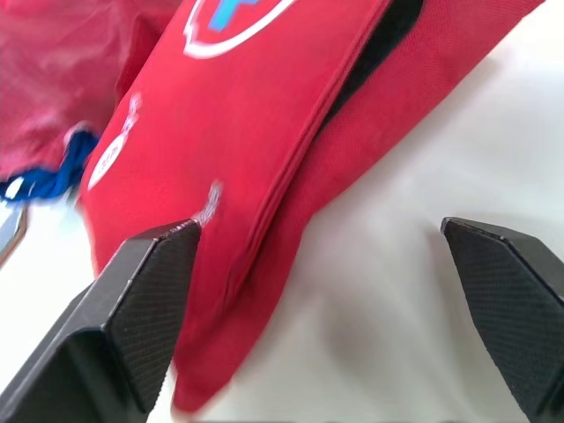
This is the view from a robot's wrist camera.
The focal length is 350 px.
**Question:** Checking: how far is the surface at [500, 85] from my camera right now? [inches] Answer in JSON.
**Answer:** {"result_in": 4.3}

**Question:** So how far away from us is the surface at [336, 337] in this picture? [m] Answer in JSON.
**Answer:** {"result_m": 0.105}

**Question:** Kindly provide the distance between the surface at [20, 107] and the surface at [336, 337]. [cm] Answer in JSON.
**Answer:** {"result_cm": 29.9}

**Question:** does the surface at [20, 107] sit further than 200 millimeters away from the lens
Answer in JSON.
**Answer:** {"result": true}

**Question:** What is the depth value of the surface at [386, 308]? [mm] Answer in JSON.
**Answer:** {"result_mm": 100}

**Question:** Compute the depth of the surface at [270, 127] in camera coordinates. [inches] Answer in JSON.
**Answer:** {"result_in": 3.9}

